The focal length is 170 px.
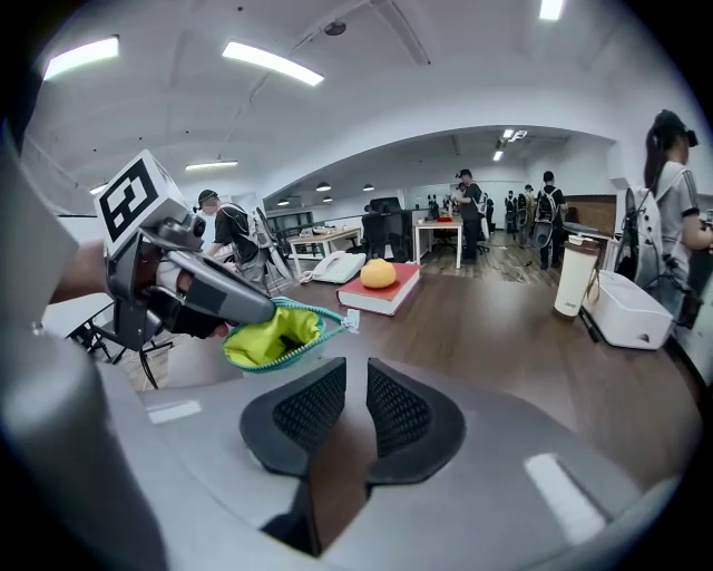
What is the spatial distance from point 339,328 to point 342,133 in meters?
3.686

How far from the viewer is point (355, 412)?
0.194 metres

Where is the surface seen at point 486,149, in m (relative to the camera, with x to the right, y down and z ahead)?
(3.954, -3.919, 3.600)

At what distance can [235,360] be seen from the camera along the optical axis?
0.136 m

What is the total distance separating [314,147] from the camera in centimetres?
297.9

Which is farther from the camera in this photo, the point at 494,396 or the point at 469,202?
the point at 469,202

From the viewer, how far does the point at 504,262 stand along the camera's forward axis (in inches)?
99.03

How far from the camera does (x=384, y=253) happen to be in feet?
6.188

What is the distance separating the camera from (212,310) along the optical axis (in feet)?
0.363

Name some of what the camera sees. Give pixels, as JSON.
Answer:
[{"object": "white box", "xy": [628, 312]}]

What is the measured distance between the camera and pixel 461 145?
387.9 centimetres

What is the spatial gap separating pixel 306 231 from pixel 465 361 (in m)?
3.089

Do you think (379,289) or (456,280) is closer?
(379,289)

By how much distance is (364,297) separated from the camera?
431mm

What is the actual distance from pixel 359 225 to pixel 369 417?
308.8 centimetres

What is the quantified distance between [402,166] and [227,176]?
4979 mm

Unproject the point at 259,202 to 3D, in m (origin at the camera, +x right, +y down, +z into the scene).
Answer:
(-2.890, -2.245, 4.318)

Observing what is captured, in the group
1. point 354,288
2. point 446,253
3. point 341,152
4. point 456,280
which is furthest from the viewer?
point 446,253
